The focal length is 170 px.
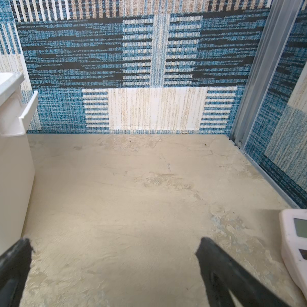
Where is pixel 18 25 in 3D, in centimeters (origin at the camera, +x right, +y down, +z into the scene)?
(-31.3, -28.4, 34.2)

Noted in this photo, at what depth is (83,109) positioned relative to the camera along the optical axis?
1.500 ft

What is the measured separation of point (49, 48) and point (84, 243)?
0.421 metres

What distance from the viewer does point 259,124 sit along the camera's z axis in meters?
0.482

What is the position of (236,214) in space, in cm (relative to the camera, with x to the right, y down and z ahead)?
(11.6, 8.4, 28.9)

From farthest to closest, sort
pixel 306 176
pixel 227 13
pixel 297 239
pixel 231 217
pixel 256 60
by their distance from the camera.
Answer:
1. pixel 256 60
2. pixel 227 13
3. pixel 306 176
4. pixel 231 217
5. pixel 297 239

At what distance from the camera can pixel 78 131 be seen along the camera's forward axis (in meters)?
0.485

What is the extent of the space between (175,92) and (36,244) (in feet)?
1.397

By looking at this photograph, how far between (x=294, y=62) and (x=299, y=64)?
0.046ft

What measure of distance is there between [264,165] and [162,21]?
38.4 cm

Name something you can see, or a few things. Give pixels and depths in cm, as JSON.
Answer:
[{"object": "mottled beige tabletop", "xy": [124, 186], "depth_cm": 30.5}]

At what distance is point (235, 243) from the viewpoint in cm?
25.0

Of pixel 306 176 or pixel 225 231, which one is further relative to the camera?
pixel 306 176

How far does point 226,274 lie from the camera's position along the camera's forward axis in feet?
0.267

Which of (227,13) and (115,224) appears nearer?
(115,224)

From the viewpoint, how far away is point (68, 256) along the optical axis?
0.197m

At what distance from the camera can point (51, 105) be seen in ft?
1.440

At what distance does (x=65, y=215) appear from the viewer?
0.790 ft
